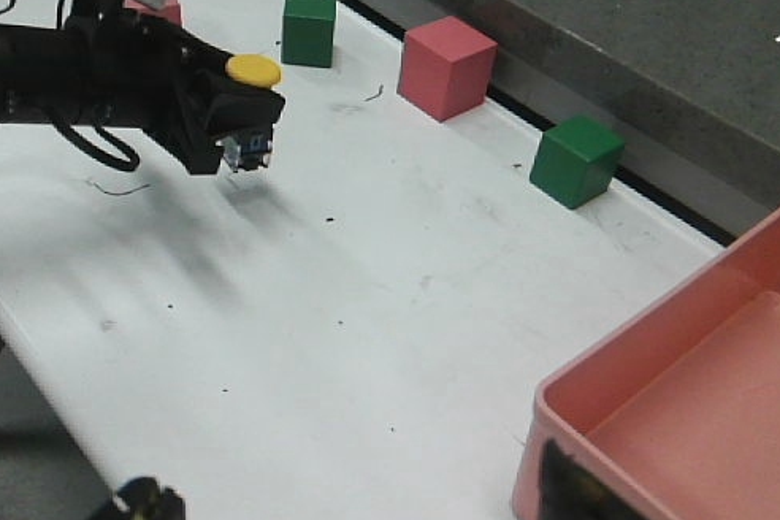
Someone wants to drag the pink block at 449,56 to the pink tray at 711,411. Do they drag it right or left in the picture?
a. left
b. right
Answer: b
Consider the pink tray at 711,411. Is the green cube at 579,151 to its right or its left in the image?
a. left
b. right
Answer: a
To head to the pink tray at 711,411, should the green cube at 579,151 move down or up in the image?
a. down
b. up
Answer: a
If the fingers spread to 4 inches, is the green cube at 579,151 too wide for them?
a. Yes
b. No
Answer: b
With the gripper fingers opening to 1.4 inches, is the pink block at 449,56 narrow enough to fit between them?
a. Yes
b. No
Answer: b
